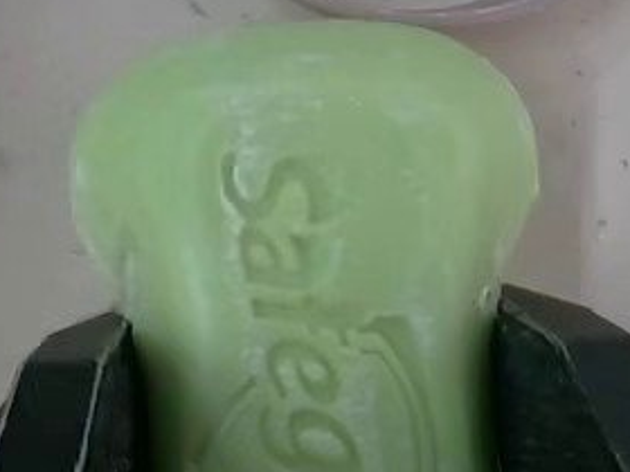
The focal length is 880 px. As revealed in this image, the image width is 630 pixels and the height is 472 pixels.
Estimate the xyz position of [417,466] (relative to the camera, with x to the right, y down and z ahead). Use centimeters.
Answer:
(0.9, 2.1, 7.9)

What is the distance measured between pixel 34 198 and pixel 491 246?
56 millimetres

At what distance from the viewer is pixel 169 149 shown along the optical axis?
87 mm

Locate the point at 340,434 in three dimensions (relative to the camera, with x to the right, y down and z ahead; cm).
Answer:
(0.2, 1.8, 7.8)

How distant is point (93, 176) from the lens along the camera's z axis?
0.310 feet

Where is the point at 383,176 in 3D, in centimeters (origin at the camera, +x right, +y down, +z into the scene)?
(0.6, -0.6, 8.4)

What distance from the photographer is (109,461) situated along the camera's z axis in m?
0.069

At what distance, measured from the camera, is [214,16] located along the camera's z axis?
11.9 centimetres

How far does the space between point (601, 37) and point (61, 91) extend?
0.238 ft

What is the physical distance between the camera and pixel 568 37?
123 mm

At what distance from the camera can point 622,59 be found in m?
0.124

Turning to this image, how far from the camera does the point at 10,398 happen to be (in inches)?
2.73

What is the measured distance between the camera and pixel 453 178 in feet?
0.286

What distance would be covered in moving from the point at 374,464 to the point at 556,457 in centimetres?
1.5

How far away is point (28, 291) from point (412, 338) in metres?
0.049

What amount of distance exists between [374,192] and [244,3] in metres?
0.048

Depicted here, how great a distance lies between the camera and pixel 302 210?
8.2cm
